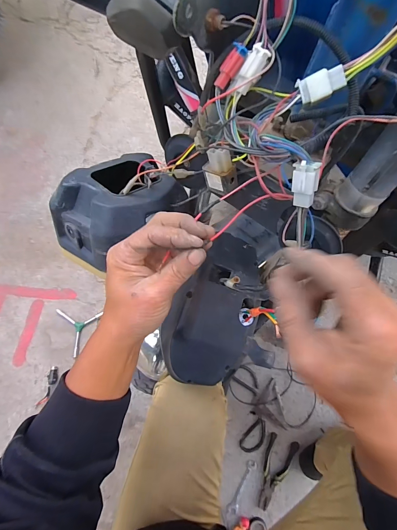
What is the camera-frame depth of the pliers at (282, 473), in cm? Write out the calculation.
Edges: (292, 442), (264, 511)
True size across the line of sight ≈ 21.0 cm
Apparent size = √((292 − 264)² + (511 − 442)²) = 74 px
Focal length ≈ 280 px
Depth = focal length × true size ÷ apparent size = 280 × 21.0 ÷ 74 = 79.5 cm
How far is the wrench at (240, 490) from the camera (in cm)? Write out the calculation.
Edges: (253, 460), (230, 513)
True size across the line of sight ≈ 16.2 cm
Apparent size = √((253 − 230)² + (513 − 460)²) = 58 px
Depth = focal length × true size ÷ apparent size = 280 × 16.2 ÷ 58 = 78.2 cm
